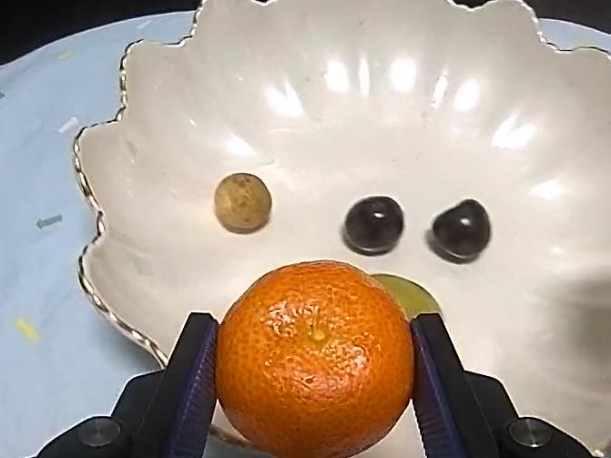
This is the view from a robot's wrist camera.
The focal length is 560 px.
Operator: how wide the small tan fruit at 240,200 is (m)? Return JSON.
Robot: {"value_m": 0.027}
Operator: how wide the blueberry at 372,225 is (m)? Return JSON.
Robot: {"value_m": 0.027}
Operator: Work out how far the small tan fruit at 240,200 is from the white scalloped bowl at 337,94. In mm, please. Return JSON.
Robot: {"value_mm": 100}
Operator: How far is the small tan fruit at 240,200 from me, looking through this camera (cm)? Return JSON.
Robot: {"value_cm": 25.7}
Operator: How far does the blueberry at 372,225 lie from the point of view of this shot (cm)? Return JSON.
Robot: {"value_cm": 25.3}
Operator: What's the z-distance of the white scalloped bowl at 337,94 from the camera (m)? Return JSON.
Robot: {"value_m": 0.322}
